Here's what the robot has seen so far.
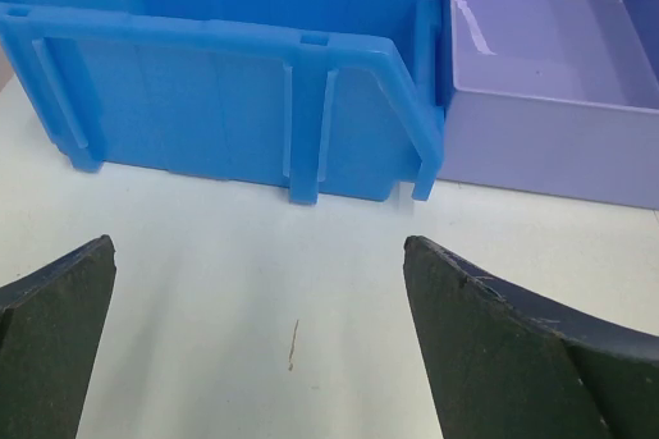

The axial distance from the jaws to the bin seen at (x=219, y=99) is 4 in.
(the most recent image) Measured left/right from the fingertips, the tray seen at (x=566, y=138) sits 6 in right.
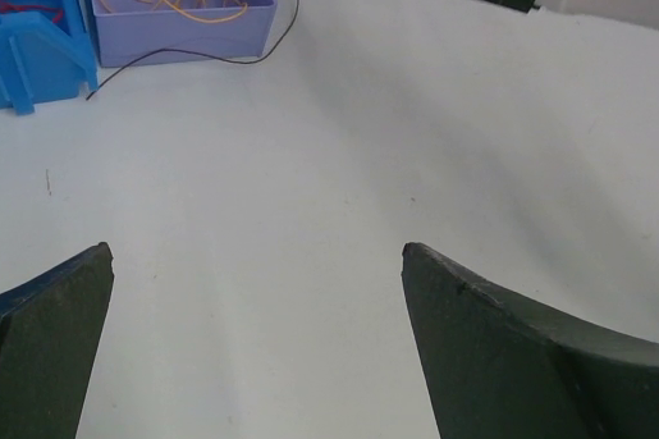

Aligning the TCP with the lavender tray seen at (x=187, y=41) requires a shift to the left.
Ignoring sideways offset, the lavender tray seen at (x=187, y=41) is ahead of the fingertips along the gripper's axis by 13 in.
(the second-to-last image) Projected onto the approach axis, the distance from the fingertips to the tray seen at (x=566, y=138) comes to 4 in.
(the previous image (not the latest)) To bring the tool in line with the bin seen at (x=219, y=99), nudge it left.
